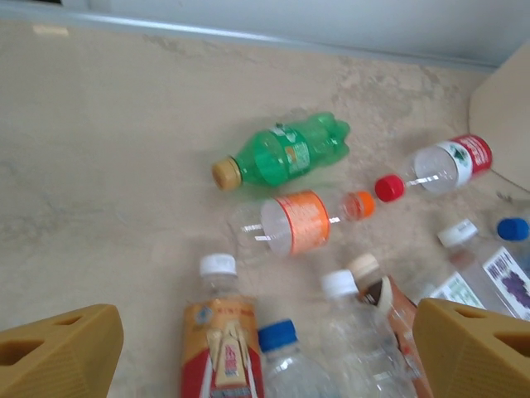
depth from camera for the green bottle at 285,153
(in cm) 31.7
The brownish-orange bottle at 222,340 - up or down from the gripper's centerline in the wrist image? down
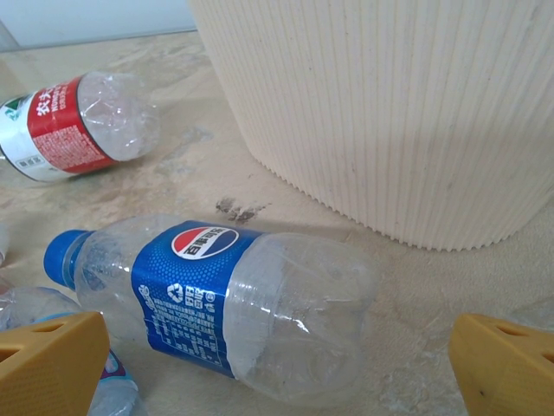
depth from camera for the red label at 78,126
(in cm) 21.0
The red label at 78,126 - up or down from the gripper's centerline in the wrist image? up
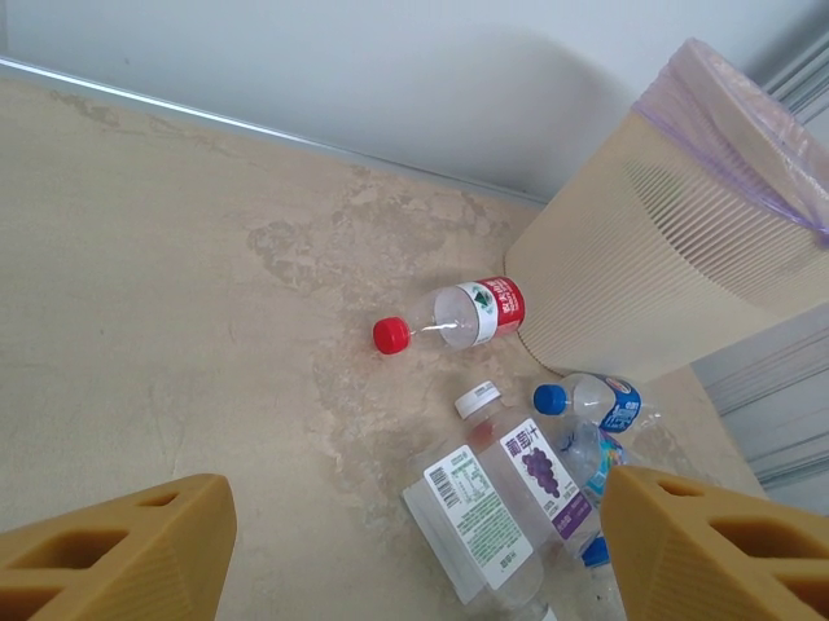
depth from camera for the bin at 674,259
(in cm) 44.2
